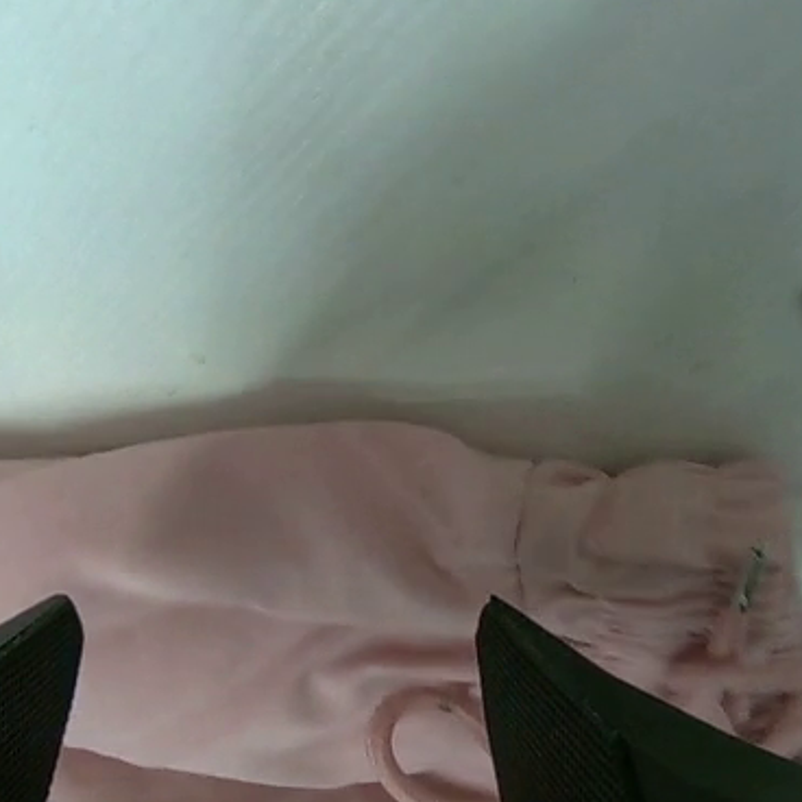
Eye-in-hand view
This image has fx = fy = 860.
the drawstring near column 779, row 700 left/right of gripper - right
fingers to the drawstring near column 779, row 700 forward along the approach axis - 0.4in
